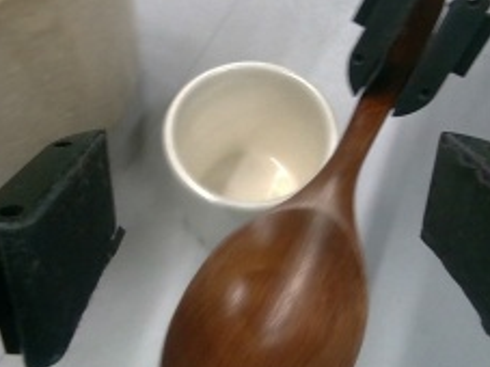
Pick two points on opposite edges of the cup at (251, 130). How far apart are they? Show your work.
Actual size ≈ 6.3 cm
Edges: (176, 180), (315, 89)
Size in the image = √((315 - 176)² + (180 - 89)²) = 166 px
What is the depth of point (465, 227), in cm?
9.5
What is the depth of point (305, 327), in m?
0.102
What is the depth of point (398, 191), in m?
0.238
